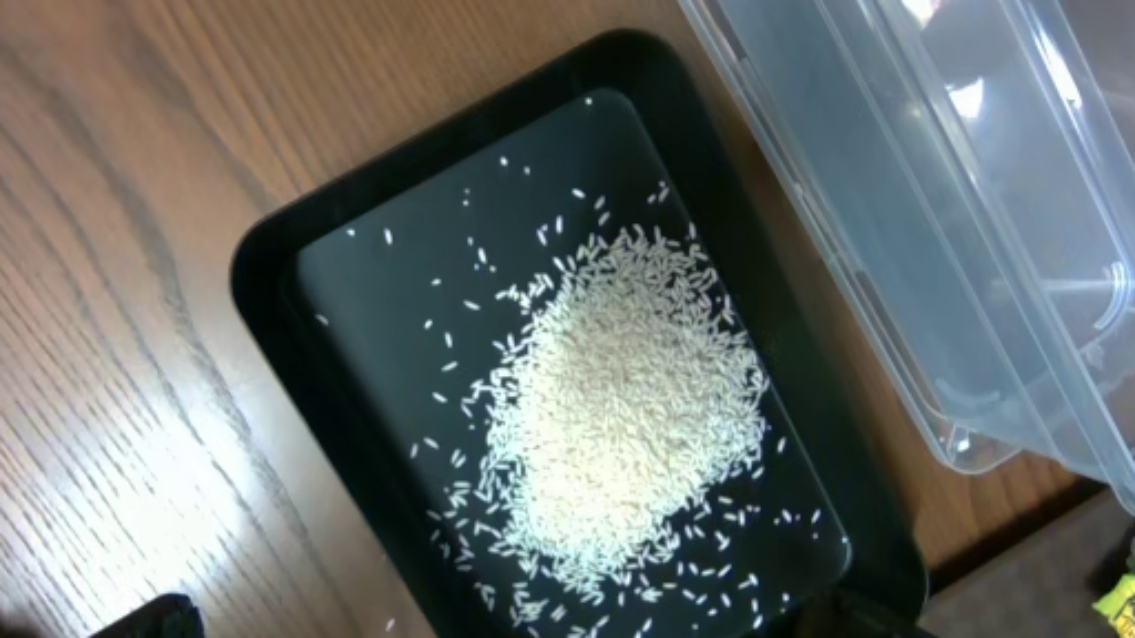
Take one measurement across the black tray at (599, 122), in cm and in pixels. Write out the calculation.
Physical span ≈ 19.8 cm
Opposite edges: (381, 541), (799, 312)
Span in pixels = √((799 − 381)² + (541 − 312)²) = 477 px
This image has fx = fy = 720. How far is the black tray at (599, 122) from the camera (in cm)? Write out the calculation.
Depth = focal length × physical span ÷ span in pixels = 720 × 19.8 ÷ 477 = 29.9 cm
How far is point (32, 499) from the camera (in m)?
0.296
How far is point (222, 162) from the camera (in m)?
0.288
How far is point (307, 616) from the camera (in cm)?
31.2
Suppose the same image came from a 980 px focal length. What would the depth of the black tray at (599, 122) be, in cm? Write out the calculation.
Depth = focal length × physical span ÷ span in pixels = 980 × 19.8 ÷ 477 = 40.7 cm
